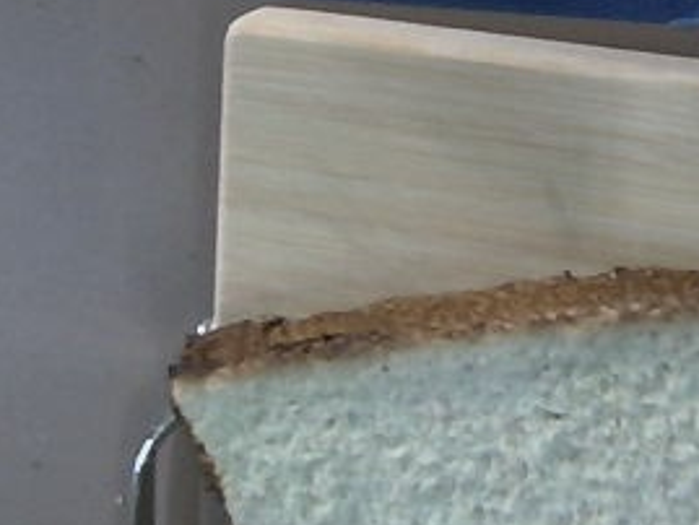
Camera-to-point at (115, 191) range? Roughly is fine.
Answer:
25 cm
farther from camera: the point at (430, 453) than the point at (37, 274)?
Answer:
no
Need depth of the point at (352, 443) from the camera. Roughly is fine.
Answer:
22 cm
How far away from the viewer does the point at (445, 484) sit? Roughly is fine.
Answer:
22 cm
Estimate the real-world distance between the point at (152, 518) and the point at (445, 484). Roughly is fine.
Answer:
8 cm
